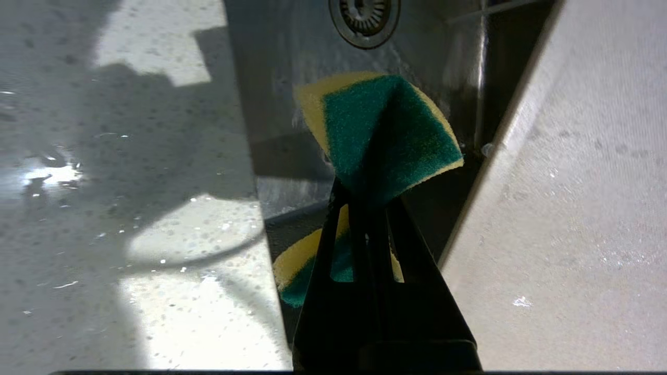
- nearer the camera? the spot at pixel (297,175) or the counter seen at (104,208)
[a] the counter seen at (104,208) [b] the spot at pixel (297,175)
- a
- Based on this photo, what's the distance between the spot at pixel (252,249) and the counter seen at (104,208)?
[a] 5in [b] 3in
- b
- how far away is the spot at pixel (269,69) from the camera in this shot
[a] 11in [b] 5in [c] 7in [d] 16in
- d
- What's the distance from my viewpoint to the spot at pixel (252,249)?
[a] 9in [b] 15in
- a
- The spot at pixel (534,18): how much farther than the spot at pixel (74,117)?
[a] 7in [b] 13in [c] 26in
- b
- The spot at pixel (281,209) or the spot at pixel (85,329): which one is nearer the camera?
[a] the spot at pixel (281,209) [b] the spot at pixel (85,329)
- b
